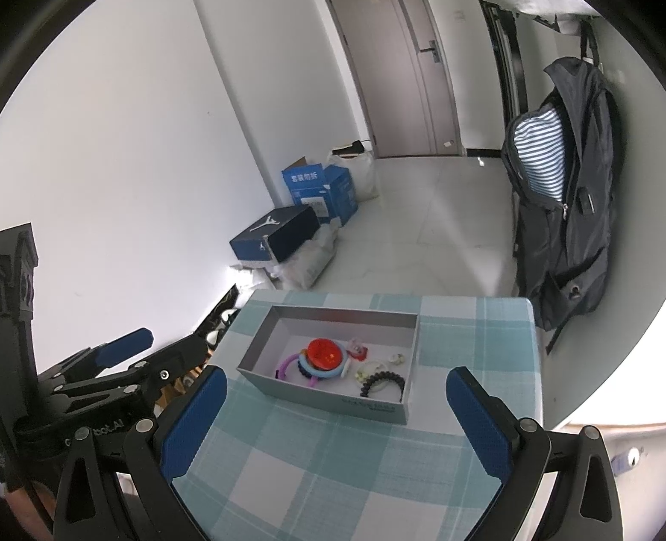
Based on this photo, what's the distance between the spot at pixel 463,97 and the jewelry near 331,360? Answer in metres. Format: JSON

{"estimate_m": 2.32}

Based on this photo, what's the distance between the bench near 351,474 and the grey box near 331,397? Answer in metres. Format: JSON

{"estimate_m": 0.09}

Based on this photo, what's the distance between the spot at pixel 338,151 and the spot at pixel 277,113? Answer in metres. Format: JSON

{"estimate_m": 0.45}

